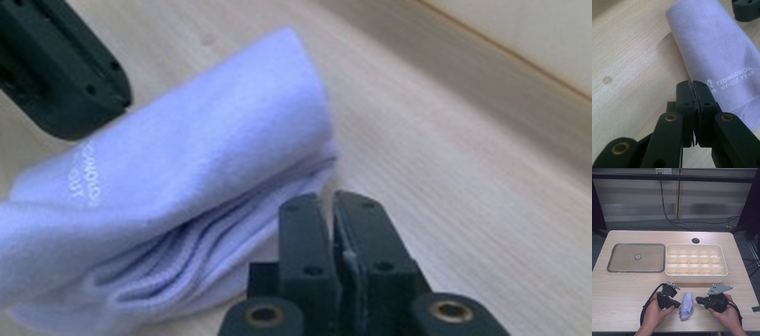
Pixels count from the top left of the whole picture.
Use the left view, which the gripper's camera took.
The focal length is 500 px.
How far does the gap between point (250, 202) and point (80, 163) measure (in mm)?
43

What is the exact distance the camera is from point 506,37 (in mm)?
165

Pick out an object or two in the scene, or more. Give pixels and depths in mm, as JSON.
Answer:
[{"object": "cloth", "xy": [151, 211], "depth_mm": 109}]

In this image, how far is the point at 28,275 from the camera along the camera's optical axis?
0.343 feet

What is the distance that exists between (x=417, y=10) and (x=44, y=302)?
15.7 cm

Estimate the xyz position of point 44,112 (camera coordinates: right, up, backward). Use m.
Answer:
(-0.069, 0.015, -0.136)

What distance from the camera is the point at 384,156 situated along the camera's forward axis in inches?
5.99

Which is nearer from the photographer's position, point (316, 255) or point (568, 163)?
point (316, 255)

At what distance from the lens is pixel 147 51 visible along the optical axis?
194 millimetres

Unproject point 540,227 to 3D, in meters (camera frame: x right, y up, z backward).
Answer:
(0.065, -0.016, -0.133)

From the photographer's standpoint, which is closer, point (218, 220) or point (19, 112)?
point (218, 220)

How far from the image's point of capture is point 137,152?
117mm

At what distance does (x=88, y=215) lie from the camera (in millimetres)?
106

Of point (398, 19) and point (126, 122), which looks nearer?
point (126, 122)

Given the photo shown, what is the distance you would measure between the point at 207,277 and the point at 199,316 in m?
0.02

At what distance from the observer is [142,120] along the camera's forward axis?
12.2 cm

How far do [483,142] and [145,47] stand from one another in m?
0.13

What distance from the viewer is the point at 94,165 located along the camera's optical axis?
0.389 feet
